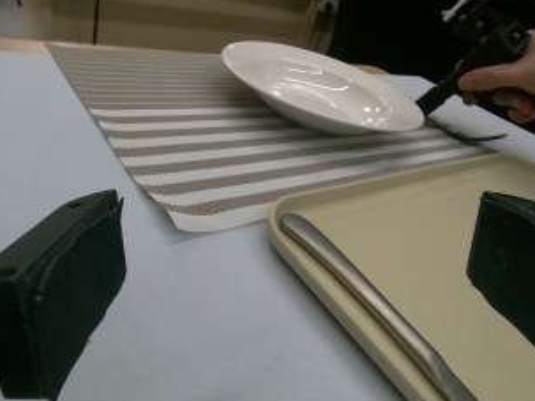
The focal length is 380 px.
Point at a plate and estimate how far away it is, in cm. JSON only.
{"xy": [320, 90], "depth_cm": 45.2}
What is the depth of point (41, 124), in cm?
25.5
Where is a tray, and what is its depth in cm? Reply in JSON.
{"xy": [398, 218], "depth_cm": 27.5}
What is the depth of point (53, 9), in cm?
129.7
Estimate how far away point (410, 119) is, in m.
0.37
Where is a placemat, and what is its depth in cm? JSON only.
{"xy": [210, 152], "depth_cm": 28.5}
